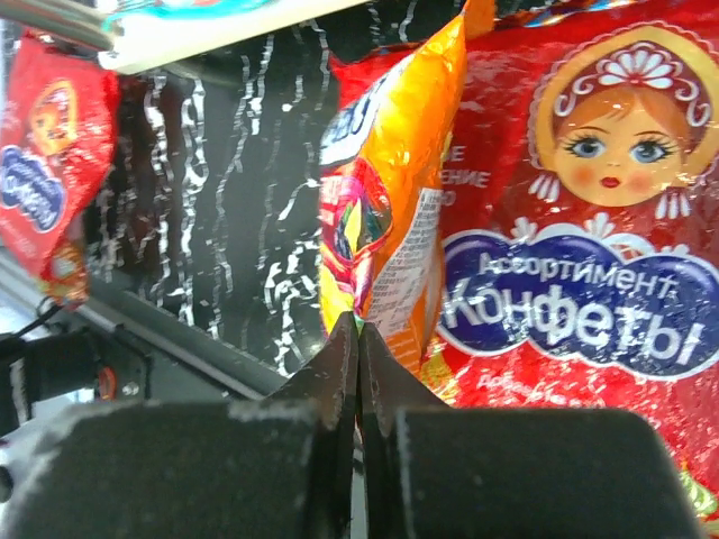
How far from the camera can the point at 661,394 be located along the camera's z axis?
173mm

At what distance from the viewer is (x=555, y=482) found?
31mm

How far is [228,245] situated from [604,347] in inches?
11.03

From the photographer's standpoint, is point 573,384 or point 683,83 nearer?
point 683,83

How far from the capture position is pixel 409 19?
0.835 feet

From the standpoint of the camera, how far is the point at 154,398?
1.441ft

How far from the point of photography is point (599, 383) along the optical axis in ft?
0.603

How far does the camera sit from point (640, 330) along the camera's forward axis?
6.81 inches

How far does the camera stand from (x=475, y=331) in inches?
8.38

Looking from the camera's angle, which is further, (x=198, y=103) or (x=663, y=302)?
(x=198, y=103)

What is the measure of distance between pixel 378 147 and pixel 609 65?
0.107 meters

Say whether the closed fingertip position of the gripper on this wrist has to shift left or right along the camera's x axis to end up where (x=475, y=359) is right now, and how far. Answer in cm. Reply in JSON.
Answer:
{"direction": "right", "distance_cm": 5.6}

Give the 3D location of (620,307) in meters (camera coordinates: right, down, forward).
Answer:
(0.103, 0.013, 0.175)

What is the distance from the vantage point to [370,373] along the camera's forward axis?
3.87 inches

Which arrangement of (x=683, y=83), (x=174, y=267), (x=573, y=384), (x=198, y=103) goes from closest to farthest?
(x=683, y=83) → (x=573, y=384) → (x=198, y=103) → (x=174, y=267)

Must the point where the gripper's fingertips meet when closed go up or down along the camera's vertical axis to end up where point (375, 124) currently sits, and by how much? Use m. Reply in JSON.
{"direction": "up", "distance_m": 0.066}

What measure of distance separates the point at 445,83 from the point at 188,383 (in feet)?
1.190

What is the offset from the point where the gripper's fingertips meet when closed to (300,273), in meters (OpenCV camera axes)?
(-0.044, -0.020, 0.171)

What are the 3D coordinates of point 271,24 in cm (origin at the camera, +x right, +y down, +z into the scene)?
(-5.0, -13.4, 23.3)

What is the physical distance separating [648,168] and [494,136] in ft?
0.199

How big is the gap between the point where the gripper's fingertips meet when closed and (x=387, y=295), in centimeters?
1.6

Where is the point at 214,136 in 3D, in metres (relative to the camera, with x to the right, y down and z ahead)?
(-0.121, -0.111, 0.353)

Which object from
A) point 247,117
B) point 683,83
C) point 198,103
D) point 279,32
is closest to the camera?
point 683,83

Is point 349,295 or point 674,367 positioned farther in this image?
point 674,367

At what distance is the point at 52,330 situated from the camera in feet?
1.684

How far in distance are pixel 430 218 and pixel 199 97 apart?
0.934 feet
